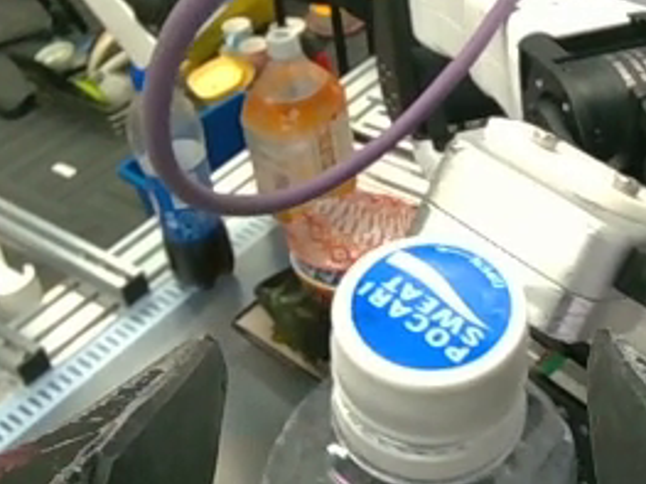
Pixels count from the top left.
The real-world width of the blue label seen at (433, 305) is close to 0.9 in.
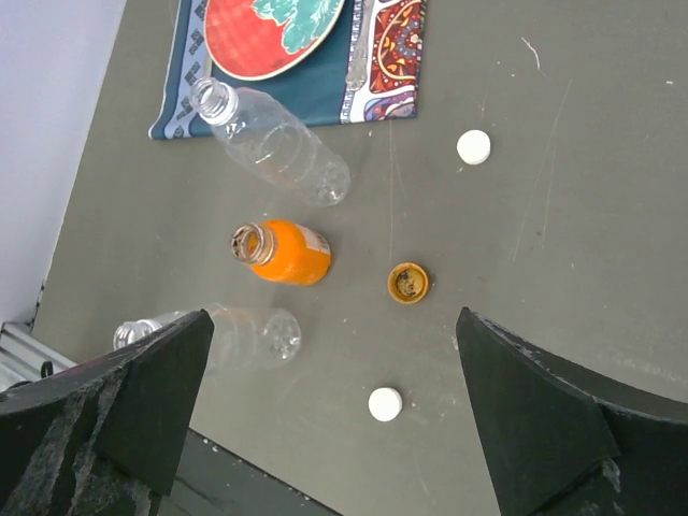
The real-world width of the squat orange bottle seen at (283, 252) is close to 2.3 in.
